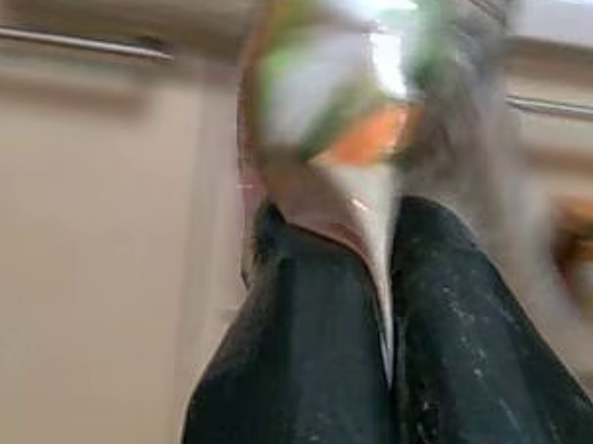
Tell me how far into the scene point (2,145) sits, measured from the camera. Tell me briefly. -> The z-distance from the camera to point (2,145) is 24.3 inches.
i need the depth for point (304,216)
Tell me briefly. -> The distance from the camera to point (304,216) is 3.1 inches.
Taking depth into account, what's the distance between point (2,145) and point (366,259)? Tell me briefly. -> From point (2,145) to point (366,259) it is 23.5 inches.
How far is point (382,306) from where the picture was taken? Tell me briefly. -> From the viewpoint of this photo, point (382,306) is 2.8 inches away.
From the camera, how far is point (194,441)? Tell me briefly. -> From the viewpoint of this photo, point (194,441) is 2.6 inches away.
